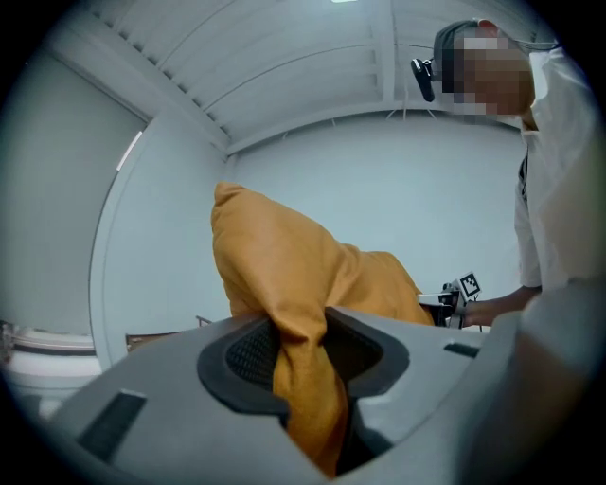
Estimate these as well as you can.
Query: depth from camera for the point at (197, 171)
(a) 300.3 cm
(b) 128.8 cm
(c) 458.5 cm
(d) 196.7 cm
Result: b
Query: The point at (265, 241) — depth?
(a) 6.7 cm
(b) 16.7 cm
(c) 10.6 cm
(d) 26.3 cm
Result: c
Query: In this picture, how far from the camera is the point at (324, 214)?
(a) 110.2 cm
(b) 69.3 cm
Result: a
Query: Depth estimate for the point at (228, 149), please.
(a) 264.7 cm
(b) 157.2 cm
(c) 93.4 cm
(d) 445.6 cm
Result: b
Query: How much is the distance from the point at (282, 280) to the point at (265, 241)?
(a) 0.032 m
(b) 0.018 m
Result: a
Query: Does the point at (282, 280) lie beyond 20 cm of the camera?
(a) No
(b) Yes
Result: a
